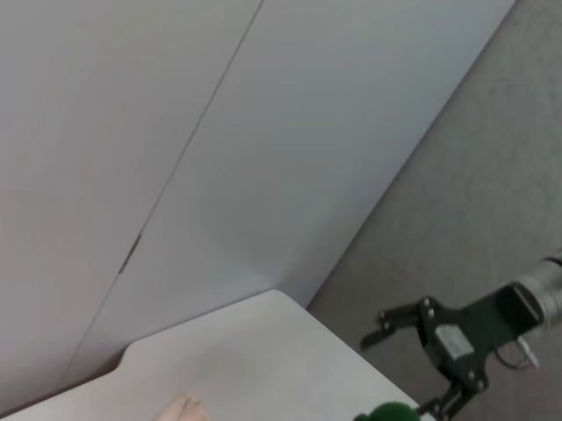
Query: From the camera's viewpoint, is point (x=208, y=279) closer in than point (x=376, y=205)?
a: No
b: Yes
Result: b: Yes
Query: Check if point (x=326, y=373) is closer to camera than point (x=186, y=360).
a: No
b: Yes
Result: a: No
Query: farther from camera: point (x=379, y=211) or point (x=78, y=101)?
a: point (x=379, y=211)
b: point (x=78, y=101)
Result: a: point (x=379, y=211)
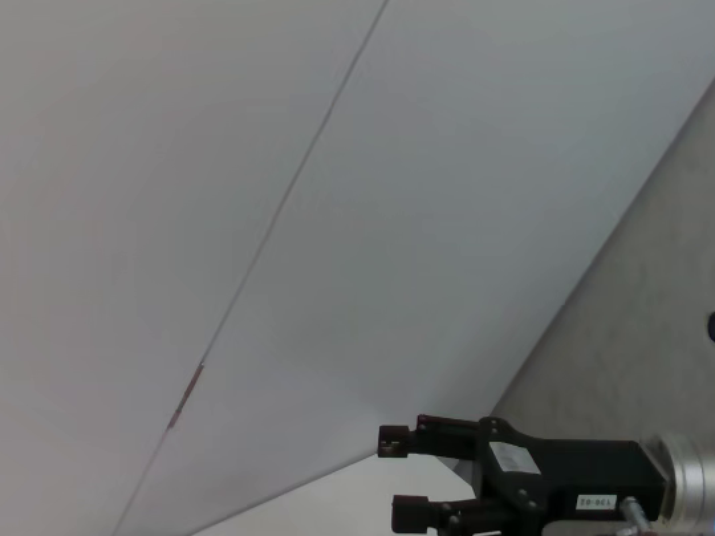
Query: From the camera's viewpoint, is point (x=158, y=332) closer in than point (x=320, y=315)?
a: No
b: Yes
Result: b: Yes
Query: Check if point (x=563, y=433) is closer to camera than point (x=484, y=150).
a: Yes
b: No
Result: b: No
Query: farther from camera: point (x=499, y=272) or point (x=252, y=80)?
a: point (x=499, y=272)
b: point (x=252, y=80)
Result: a: point (x=499, y=272)
